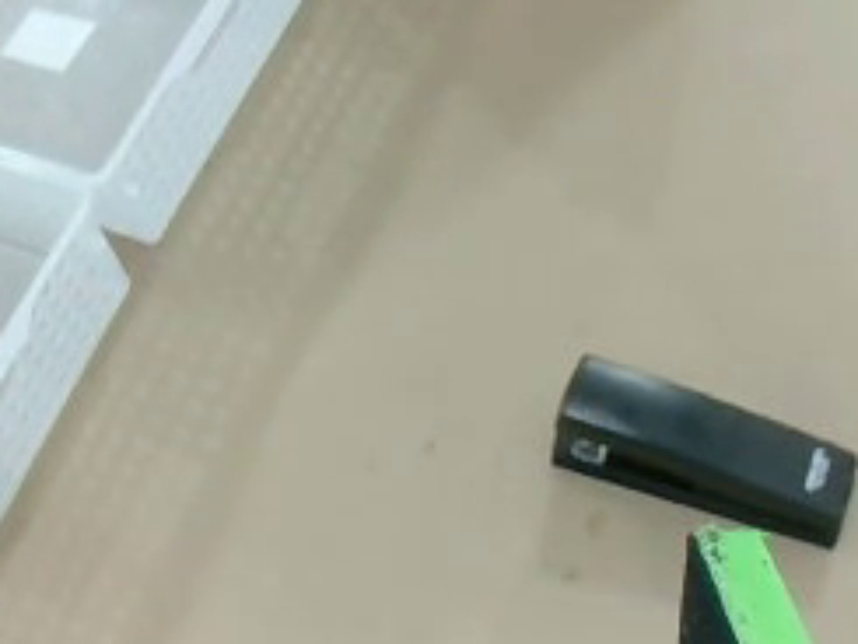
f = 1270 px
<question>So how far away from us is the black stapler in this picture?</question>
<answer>It's 18.0 inches away.</answer>
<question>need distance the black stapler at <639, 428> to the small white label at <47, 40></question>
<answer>My estimate is 16.3 inches.</answer>
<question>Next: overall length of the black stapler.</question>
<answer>Probably 4.4 inches.</answer>
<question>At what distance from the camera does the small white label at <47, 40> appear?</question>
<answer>Approximately 26.8 inches.</answer>
